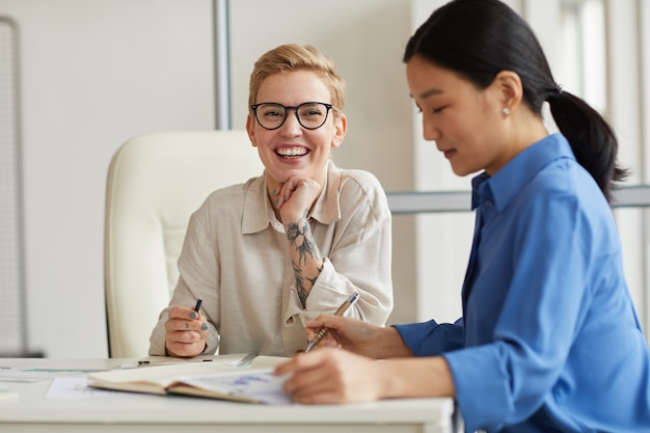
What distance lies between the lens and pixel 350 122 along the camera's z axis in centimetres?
350

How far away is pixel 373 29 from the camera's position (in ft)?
11.4

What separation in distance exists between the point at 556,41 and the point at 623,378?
94.2 inches

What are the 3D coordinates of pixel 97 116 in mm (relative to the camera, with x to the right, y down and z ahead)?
(-1019, -446, 4148)

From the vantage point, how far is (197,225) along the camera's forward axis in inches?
76.1

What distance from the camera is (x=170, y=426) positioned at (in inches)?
43.4

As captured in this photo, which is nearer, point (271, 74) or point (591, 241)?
point (591, 241)

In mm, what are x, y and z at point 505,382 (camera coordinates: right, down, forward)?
(213, 197, 1098)

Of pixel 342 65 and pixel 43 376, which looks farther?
pixel 342 65

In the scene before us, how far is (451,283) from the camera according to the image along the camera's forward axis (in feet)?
11.6

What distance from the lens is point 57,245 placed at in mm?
4160

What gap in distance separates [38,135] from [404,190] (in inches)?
68.0

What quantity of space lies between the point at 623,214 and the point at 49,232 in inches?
96.6

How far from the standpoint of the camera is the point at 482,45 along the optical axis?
1.26m

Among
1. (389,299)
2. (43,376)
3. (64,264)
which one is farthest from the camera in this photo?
(64,264)

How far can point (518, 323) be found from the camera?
1142 mm

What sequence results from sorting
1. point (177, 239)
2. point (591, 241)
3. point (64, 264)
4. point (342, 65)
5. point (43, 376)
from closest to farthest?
point (591, 241), point (43, 376), point (177, 239), point (342, 65), point (64, 264)

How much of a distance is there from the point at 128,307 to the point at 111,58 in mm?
2305

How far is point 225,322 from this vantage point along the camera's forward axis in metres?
1.90

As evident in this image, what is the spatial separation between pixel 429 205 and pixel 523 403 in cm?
219

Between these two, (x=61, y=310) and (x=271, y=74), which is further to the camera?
(x=61, y=310)

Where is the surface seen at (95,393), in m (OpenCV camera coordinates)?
(-0.30, 0.23, 1.21)

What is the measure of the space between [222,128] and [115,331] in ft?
4.53
